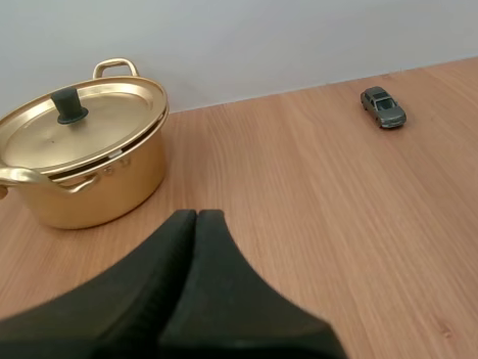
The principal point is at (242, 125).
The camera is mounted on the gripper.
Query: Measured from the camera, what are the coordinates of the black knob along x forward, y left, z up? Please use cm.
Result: (34.3, 15.3, 2.4)
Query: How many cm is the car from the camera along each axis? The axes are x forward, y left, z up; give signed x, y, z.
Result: (39.6, -14.3, 1.5)
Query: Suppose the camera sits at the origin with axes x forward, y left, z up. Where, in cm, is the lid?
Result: (34.3, 14.9, -0.1)
